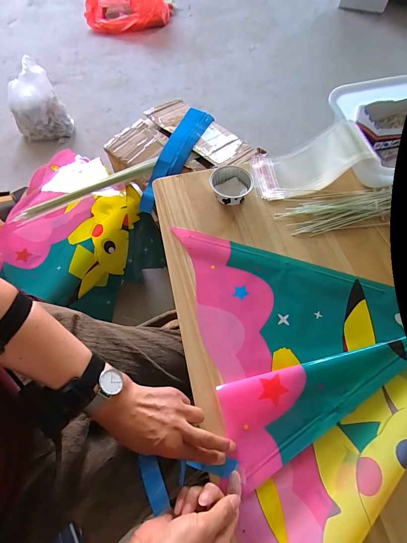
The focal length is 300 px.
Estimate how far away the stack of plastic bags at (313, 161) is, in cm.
58.5
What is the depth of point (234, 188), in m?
0.57
